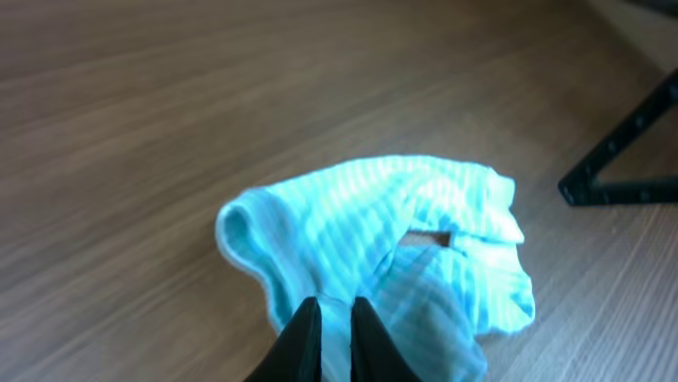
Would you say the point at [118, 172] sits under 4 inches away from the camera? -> nope
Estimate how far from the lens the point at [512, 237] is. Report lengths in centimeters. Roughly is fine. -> 29
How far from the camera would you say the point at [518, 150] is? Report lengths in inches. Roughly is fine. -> 15
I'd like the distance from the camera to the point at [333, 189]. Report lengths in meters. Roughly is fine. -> 0.27
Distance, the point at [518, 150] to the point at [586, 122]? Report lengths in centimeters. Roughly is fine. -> 15
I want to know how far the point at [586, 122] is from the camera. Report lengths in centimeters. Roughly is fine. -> 44
